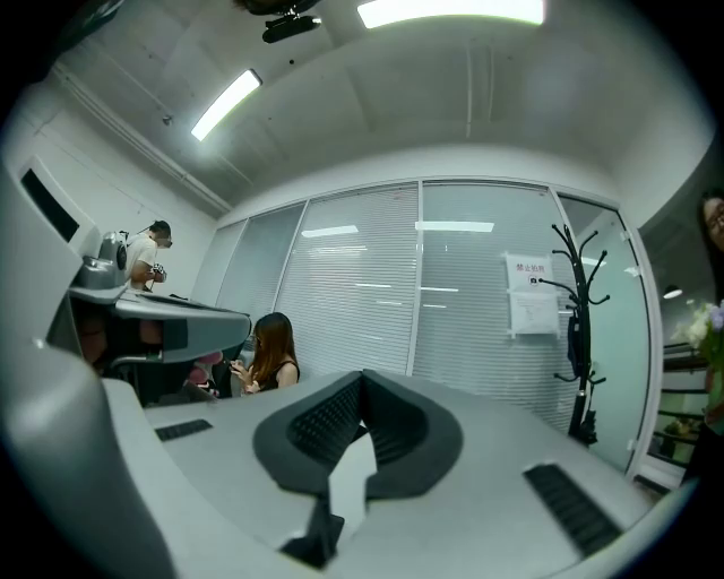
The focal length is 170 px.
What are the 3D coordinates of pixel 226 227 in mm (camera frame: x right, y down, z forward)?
(-2068, -902, 2121)

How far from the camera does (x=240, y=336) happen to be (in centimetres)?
12.0

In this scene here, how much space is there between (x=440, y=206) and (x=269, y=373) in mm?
1472

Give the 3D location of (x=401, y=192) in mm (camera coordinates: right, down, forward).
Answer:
(294, -719, 1188)

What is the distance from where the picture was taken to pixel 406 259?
1012 millimetres

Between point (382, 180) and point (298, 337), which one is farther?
point (382, 180)

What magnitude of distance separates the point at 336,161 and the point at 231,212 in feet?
6.391

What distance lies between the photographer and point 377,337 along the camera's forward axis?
93.4cm

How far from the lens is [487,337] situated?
737 millimetres

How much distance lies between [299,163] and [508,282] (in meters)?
2.547

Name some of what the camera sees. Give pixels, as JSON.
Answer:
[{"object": "coat rack", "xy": [580, 338]}]

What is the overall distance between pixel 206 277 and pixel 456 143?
338.3 centimetres

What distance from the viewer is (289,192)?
170.3 cm

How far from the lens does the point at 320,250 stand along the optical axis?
4.176 feet

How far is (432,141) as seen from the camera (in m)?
1.238

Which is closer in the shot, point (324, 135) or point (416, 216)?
point (416, 216)

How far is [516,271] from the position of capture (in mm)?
755
